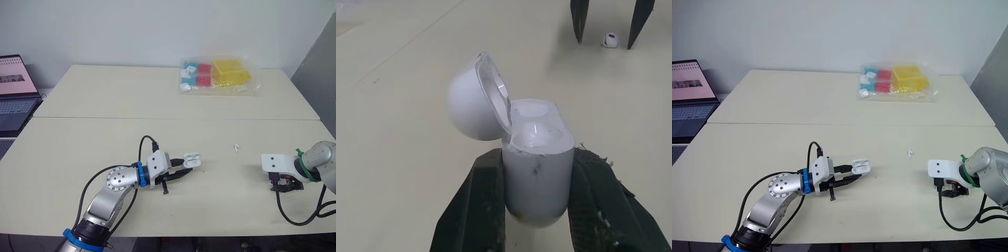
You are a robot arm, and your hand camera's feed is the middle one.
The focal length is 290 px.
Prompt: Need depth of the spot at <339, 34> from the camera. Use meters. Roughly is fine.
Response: 0.46 m

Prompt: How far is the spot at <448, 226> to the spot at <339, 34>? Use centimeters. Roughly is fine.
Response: 49 cm

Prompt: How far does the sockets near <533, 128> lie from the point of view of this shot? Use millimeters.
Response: 81 mm

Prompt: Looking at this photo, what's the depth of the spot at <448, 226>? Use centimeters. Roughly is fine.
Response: 6 cm

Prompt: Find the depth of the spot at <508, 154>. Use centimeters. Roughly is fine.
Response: 8 cm

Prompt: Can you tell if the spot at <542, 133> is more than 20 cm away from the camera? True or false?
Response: False

